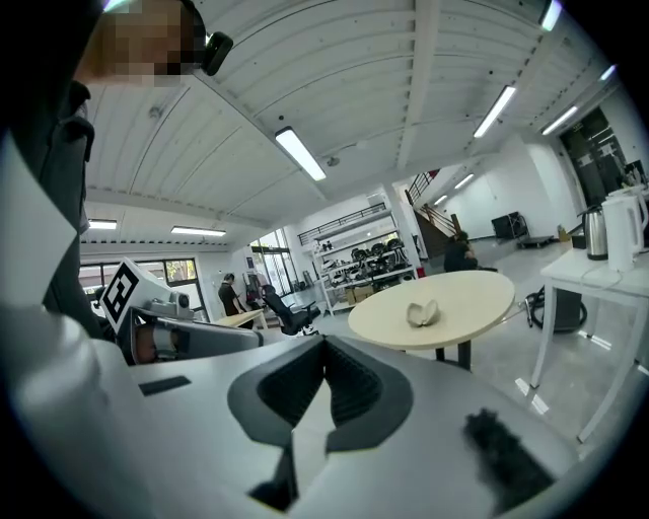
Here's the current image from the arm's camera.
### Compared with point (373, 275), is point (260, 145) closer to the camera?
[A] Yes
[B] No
[A] Yes

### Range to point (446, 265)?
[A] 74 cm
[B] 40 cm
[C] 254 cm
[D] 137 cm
[C] 254 cm

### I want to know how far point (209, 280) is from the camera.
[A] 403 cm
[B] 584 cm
[A] 403 cm

